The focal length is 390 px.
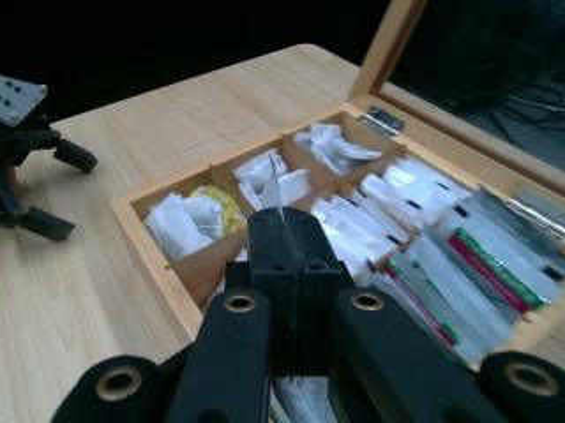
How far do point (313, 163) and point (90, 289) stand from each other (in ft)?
0.671

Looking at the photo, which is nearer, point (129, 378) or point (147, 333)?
point (129, 378)

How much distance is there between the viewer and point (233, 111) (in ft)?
1.578

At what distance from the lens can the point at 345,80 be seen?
54.4 cm

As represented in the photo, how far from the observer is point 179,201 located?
0.845 feet

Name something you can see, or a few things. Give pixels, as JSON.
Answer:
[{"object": "thin white tea packet", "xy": [276, 187]}]

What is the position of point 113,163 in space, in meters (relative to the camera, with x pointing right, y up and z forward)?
(-0.185, 0.053, 0.406)

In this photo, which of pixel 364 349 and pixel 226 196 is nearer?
pixel 364 349

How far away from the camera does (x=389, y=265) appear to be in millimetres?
237

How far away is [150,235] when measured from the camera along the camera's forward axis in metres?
0.242

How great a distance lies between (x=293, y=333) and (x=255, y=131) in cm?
39.4

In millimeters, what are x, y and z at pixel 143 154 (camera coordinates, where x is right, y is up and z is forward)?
(-156, 64, 418)

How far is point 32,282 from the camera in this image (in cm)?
29.6

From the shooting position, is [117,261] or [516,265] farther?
[117,261]

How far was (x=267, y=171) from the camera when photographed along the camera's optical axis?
1.019 feet

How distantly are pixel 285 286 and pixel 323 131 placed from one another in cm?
27.2

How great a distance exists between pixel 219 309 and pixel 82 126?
471 mm

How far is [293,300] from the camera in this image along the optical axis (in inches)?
3.16
